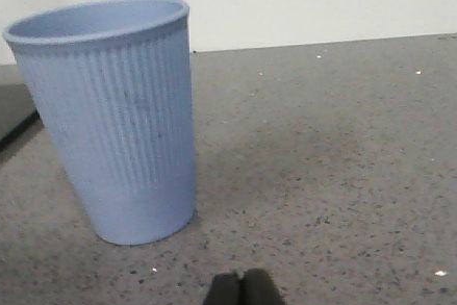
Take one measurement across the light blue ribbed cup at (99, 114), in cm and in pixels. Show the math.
Physical span ≈ 12.1 cm
Opposite edges: (94, 2), (105, 239)
Span in pixels = √((105 - 94)² + (239 - 2)²) = 237 px
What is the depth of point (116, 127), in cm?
21.9
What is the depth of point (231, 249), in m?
0.25
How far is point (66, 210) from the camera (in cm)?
29.5
